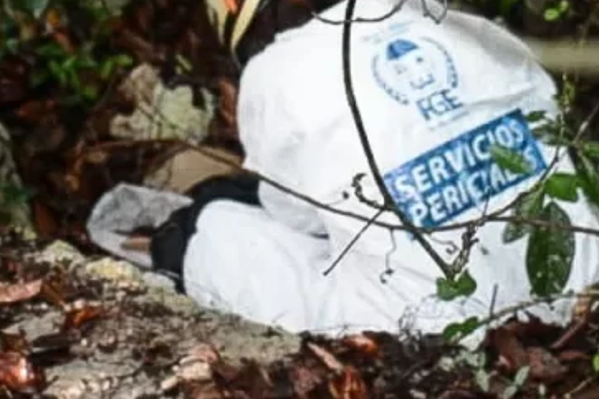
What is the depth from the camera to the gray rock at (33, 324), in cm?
242.0
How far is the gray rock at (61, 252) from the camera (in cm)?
272.3
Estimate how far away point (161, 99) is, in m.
3.715
